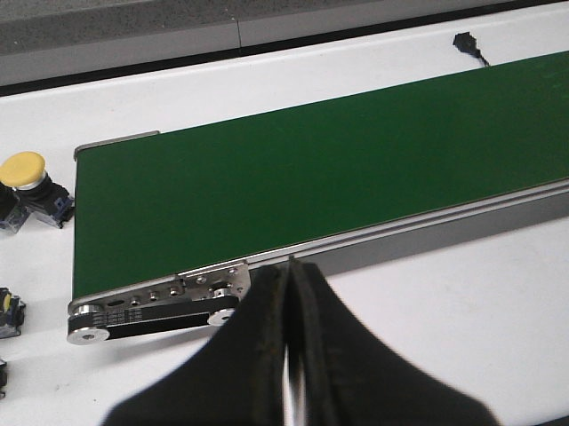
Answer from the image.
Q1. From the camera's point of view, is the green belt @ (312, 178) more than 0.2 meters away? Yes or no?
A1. yes

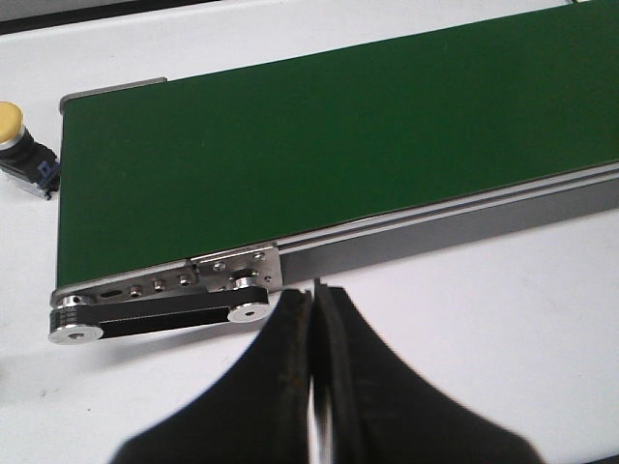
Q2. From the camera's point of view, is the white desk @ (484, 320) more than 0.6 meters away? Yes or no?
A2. no

